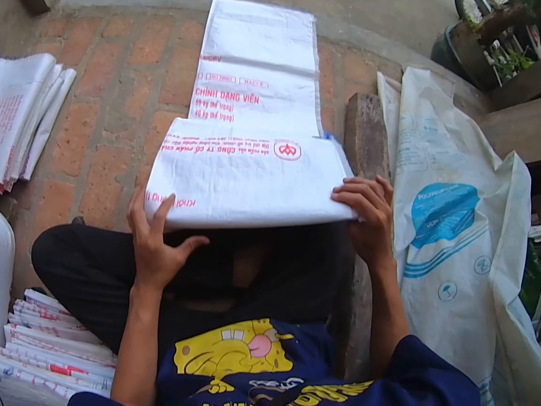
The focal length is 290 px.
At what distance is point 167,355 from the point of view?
1.343ft

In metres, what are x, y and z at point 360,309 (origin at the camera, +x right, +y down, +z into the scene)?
(0.202, 0.225, 0.577)

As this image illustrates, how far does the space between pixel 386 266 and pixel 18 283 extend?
786mm

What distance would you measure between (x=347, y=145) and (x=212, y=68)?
0.40 metres

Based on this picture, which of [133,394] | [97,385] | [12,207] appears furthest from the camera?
[12,207]

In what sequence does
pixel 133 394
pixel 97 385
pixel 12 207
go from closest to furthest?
pixel 133 394 < pixel 97 385 < pixel 12 207

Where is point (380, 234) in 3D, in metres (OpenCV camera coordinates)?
(0.161, 0.045, 0.400)

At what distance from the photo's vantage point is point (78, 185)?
0.57 metres

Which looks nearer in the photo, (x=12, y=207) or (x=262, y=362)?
(x=262, y=362)

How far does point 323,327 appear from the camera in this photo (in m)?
0.52

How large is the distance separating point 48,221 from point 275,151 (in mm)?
548

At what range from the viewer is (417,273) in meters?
0.57

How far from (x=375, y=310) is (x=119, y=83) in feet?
2.54

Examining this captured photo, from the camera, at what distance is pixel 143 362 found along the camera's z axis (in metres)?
0.37

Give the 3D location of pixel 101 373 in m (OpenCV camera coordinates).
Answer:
(-0.306, 0.337, 0.415)

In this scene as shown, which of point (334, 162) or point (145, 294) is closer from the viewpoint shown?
point (145, 294)

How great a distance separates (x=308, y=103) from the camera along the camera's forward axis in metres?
0.73

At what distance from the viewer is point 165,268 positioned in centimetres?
41.2

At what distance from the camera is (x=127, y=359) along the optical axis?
367 mm

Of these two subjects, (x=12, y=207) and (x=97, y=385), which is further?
(x=12, y=207)

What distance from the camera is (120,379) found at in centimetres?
34.7

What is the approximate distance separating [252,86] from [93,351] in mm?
726

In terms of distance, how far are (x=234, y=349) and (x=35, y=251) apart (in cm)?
38.2
